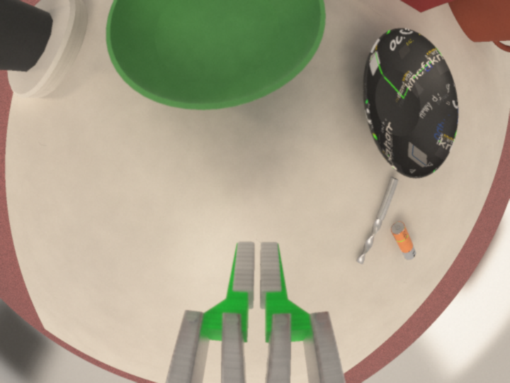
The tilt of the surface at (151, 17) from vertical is 45 deg.
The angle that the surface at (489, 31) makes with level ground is 88 deg.
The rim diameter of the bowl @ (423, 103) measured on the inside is 10.4 cm.
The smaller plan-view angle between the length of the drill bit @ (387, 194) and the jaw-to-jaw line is 77 deg.
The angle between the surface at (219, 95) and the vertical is 34 deg.
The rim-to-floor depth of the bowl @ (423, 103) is 2.5 cm.
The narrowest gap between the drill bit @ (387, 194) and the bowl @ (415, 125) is 1.6 cm.
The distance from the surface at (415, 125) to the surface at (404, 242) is 10.2 cm.
